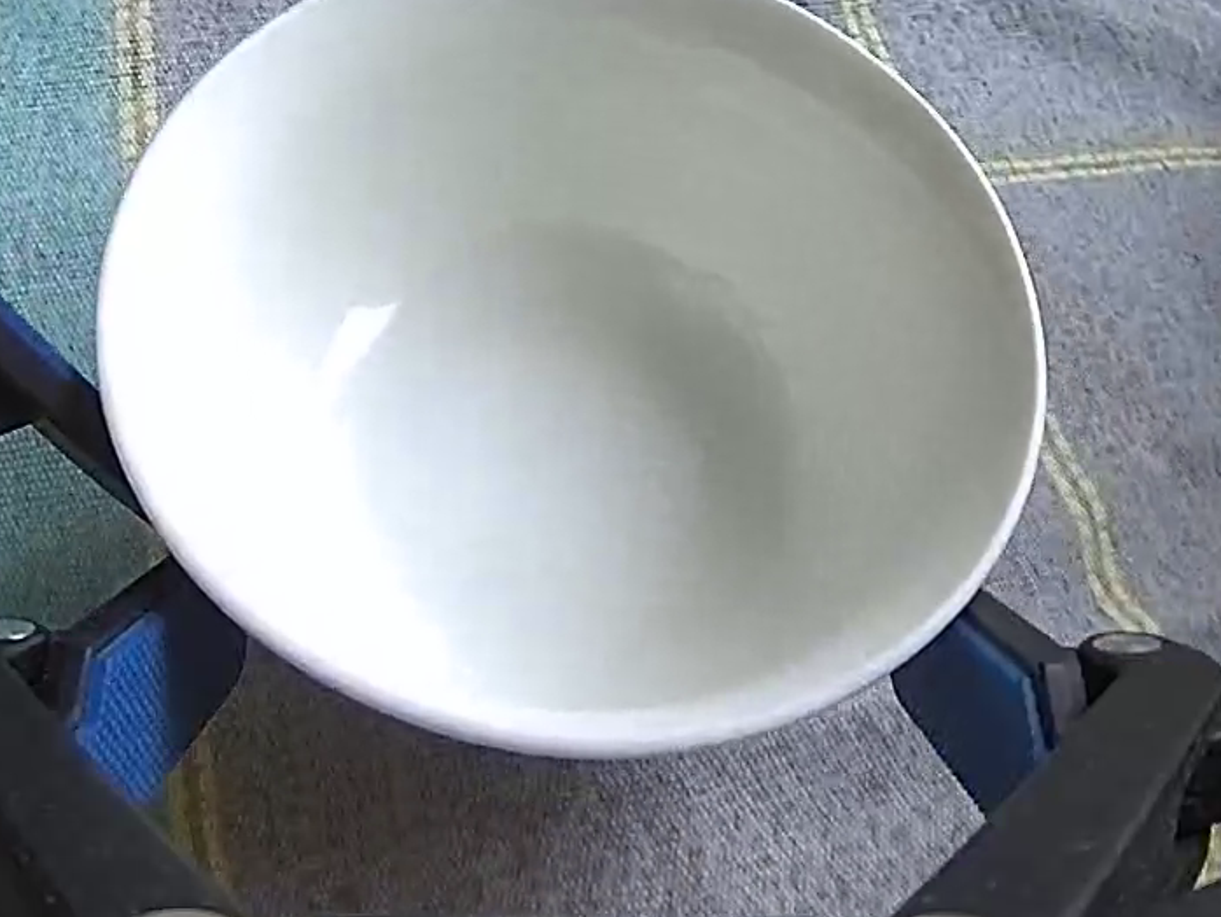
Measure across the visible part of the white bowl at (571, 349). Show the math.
True span ≈ 9.8 cm
Edges: (98, 350), (1041, 350)
Span in pixels = 1041 - 98 = 943 px
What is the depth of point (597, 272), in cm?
16.6
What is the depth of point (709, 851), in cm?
17.3
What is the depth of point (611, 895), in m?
0.167
